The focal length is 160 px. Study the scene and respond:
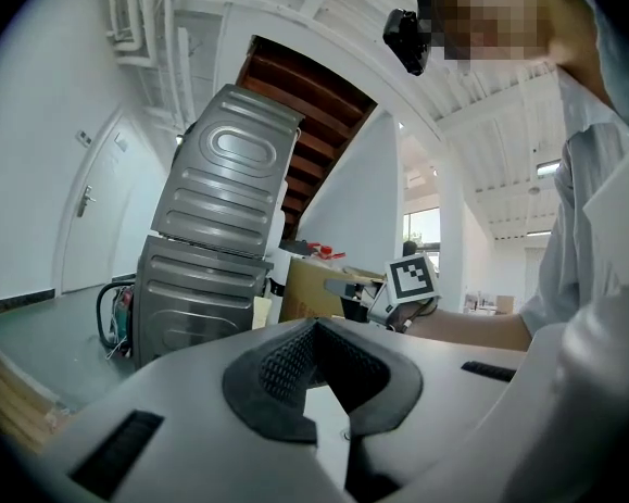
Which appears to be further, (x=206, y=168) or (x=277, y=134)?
(x=277, y=134)

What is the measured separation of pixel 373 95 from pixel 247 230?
5.113ft

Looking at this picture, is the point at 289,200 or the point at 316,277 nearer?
the point at 316,277

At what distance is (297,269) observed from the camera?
35.93 inches

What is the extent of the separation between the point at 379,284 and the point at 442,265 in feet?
5.513

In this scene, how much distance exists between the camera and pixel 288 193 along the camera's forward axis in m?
2.095

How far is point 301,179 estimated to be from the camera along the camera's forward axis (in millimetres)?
1974

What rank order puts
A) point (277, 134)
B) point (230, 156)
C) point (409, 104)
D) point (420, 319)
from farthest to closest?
1. point (409, 104)
2. point (277, 134)
3. point (230, 156)
4. point (420, 319)

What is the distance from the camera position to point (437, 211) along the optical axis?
109.64 inches

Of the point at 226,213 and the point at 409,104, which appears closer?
the point at 226,213

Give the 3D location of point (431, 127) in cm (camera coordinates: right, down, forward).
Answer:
(119.7, -123.4, 117.4)

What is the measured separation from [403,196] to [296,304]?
1099 mm

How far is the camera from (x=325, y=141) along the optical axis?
5.238 ft

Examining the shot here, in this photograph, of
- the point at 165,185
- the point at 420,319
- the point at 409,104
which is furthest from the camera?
the point at 409,104

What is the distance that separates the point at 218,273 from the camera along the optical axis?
59.3 centimetres

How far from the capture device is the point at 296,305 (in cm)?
83.5

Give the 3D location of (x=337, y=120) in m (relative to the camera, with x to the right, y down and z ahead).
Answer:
(0.240, -1.372, 1.401)

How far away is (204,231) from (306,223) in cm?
193.9

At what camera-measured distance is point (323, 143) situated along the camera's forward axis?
159.5 cm

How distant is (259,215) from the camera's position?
0.673 m

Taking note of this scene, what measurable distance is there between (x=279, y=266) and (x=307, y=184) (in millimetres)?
1224

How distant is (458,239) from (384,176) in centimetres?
99.1

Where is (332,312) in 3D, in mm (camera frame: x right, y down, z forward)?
(69, 229, 598)
